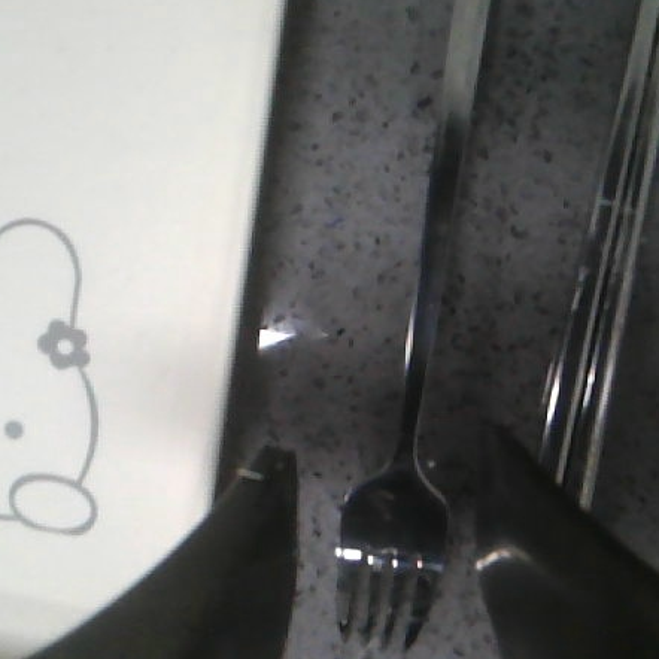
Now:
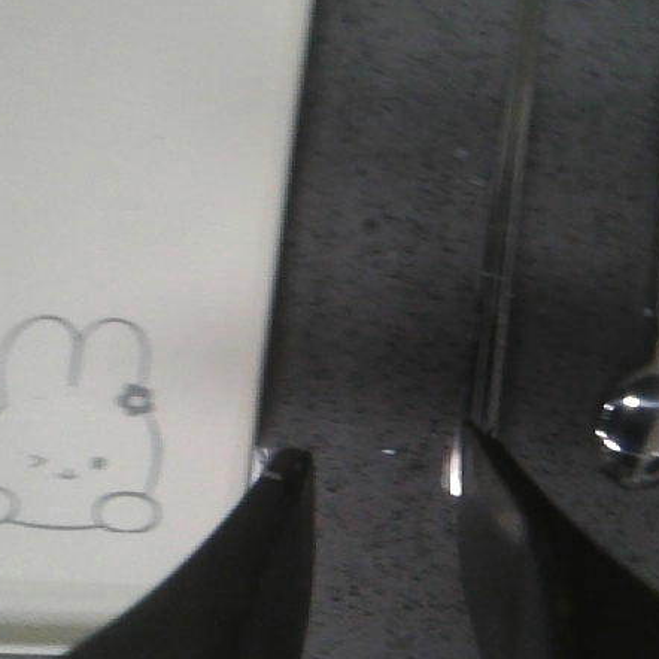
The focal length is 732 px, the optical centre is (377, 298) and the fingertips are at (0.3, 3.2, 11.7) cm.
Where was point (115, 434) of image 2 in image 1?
[36, 391]
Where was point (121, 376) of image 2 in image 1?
[45, 308]
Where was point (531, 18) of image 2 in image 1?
out of view
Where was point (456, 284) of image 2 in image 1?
[555, 213]
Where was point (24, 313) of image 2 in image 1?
out of view
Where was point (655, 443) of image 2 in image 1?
out of view
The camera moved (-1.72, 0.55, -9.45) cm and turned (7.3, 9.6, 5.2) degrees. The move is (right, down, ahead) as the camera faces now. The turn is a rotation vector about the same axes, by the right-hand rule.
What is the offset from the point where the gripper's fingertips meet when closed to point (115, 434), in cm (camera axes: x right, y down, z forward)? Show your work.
Match in image 1: (36, 391)
Lens distortion: small
Without the rotation = (36, 391) rotated by (-7.3, -9.6, -5.2) degrees = (-125, 544)
Disparity in x = -125 − 115 = -240 px
Pixels from centre = -125 − 377 = -502 px
Depth = (focal length × move right − pixels from centre × move ahead) ÷ disparity = (732 × (-1.72) − (-502) × (-9.45)) ÷ (-240) = (-1259.04 − 4743.9) ÷ (-240) = -6002.94 ÷ (-240) = 25.0 cm
Right of the camera = (x − centre x) × depth ÷ focal length = (115 − 377) × 25.0 ÷ 732 = -8.9 cm
Down from the camera = (y − centre y) × depth ÷ focal length = (434 − 298) × 25.0 ÷ 732 = 4.6 cm
Offset = (right, down, depth) − fingertips = (-8.9, 4.6, 25.0) − (0.3, 3.2, 11.7) = (-9.2, 1.4, 13.3) cm
Would the fingertips close on that exact spot? no
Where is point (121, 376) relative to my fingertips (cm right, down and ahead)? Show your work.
Match in image 1: (45, 308)
Lens distortion: small
Without the rotation = (45, 308) rotated by (-7.3, -9.6, -5.2) degrees = (-115, 447)
Disparity in x = -115 − 121 = -236 px
Pixels from centre = -115 − 377 = -492 px
Depth = (focal length × move right − pixels from centre × move ahead) ÷ disparity = (732 × (-1.72) − (-492) × (-9.45)) ÷ (-236) = (-1259.04 − 4649.4) ÷ (-236) = -5908.44 ÷ (-236) = 25.0 cm
Right of the camera = (x − centre x) × depth ÷ focal length = (121 − 377) × 25.0 ÷ 732 = -8.7 cm
Down from the camera = (y − centre y) × depth ÷ focal length = (376 − 298) × 25.0 ÷ 732 = 2.7 cm
Offset = (right, down, depth) − fingertips = (-8.7, 2.7, 25.0) − (0.3, 3.2, 11.7) = (-9.0, -0.5, 13.3) cm
Would the fingertips close on that exact spot? no
